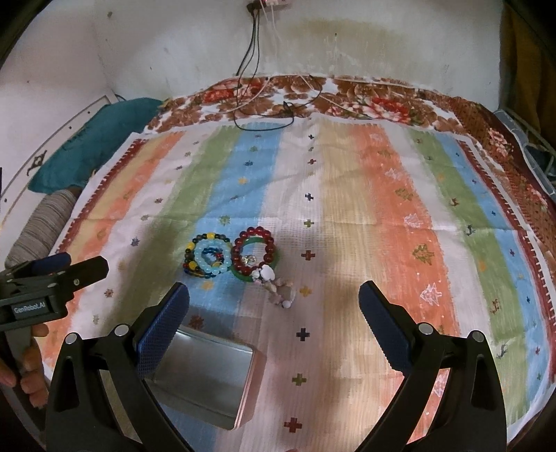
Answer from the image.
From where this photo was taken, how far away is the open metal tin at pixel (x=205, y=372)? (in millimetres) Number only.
206
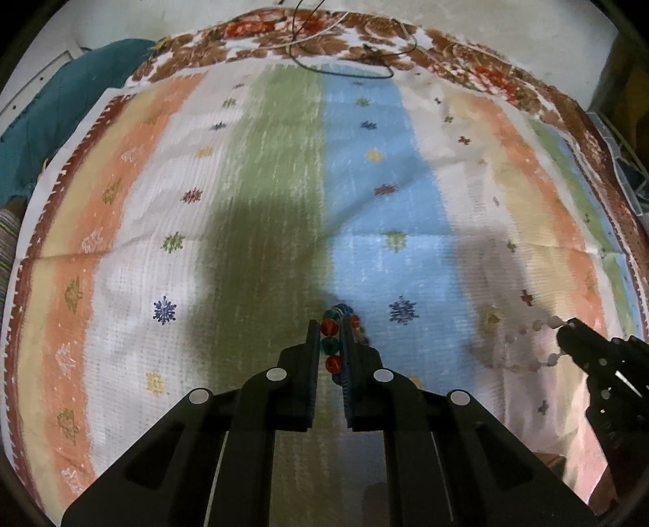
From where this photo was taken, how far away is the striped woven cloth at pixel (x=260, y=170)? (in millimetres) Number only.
228
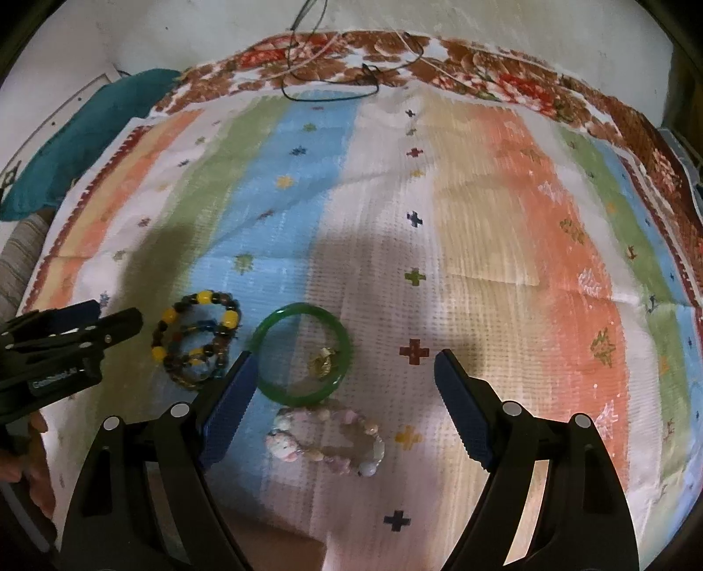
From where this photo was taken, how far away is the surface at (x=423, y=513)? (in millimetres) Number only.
119
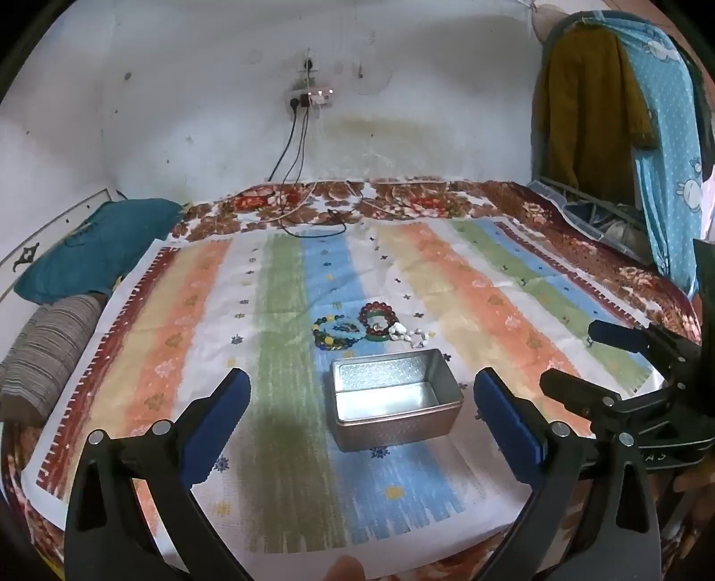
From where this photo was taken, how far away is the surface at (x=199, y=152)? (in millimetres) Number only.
864
